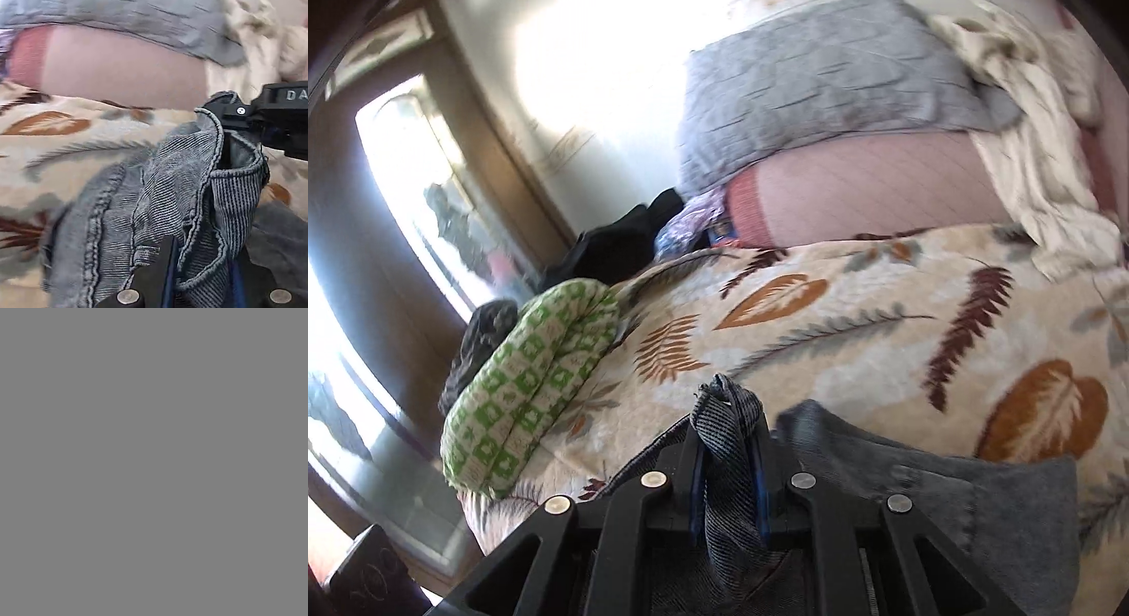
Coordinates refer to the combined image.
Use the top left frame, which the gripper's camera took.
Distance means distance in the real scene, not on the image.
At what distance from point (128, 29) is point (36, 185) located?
1.529 feet

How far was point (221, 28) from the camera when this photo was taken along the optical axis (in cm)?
66.5

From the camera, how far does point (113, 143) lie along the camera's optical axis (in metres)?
0.486

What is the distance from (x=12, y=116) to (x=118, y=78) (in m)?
0.268

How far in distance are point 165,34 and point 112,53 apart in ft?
0.446

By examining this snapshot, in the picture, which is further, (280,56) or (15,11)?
(280,56)

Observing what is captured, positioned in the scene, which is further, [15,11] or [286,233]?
[15,11]

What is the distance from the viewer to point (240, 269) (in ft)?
0.302

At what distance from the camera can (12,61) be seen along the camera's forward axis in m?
0.609

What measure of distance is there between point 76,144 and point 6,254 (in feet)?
0.834

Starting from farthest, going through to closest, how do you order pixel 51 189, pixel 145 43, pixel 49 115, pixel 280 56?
1. pixel 280 56
2. pixel 145 43
3. pixel 49 115
4. pixel 51 189

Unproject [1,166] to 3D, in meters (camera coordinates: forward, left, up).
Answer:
(0.354, 0.215, -0.013)

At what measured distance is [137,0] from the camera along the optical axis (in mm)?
596

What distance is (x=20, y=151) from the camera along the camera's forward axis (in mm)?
398

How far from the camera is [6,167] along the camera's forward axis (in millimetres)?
352

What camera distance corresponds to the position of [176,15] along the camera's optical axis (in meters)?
0.622

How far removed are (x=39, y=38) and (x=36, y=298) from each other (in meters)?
0.599

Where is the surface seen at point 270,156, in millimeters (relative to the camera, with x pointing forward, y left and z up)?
(600, -263, -4)

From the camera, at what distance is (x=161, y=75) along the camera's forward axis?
0.680 m

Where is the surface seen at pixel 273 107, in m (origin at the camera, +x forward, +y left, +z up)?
(0.143, -0.065, 0.027)

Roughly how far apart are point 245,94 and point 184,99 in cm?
16.5

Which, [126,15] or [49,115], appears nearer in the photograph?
[49,115]

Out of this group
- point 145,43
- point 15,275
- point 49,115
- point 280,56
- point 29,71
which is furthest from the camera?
point 280,56
